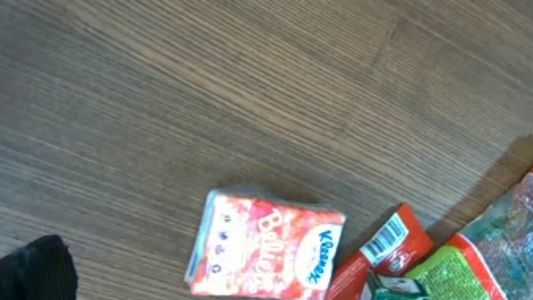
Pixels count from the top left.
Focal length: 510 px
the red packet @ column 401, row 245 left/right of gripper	right
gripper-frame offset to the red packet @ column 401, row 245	right by 4.5 cm, down by 16.1 cm, forward by 17.3 cm
